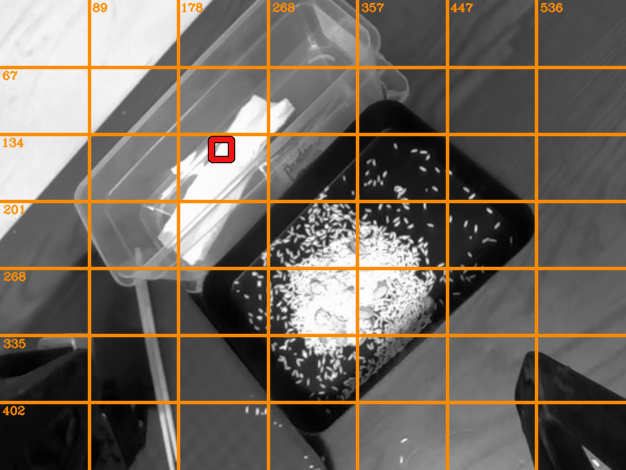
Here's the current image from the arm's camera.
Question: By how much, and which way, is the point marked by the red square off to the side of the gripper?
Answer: left: 9.4 cm

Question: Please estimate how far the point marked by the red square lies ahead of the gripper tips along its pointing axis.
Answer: 39.7 cm

